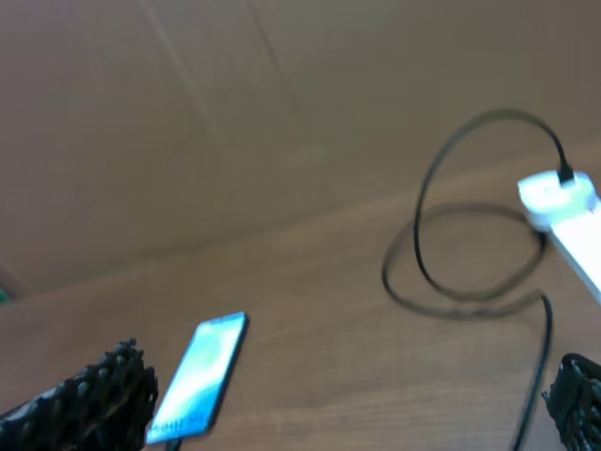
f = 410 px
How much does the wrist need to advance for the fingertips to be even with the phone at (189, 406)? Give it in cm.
Around 22.7 cm forward.
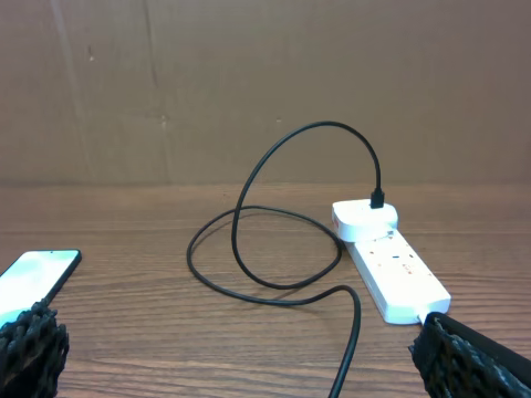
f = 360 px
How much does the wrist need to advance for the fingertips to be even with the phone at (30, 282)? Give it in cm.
Around 24.3 cm forward.
